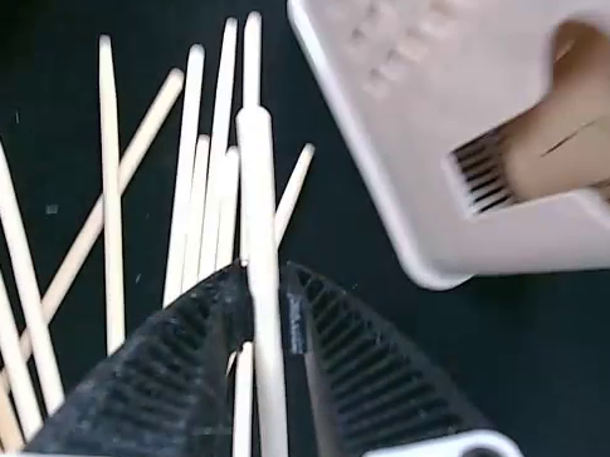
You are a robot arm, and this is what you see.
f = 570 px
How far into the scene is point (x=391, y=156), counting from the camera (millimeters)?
216 millimeters
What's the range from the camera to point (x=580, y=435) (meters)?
0.235 meters
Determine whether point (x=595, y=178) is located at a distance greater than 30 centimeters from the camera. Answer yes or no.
no
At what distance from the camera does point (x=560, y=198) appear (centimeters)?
14.6 centimeters
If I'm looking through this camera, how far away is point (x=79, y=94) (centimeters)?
20.7 centimeters
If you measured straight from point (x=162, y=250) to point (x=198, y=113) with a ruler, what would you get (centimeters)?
5.3 centimeters
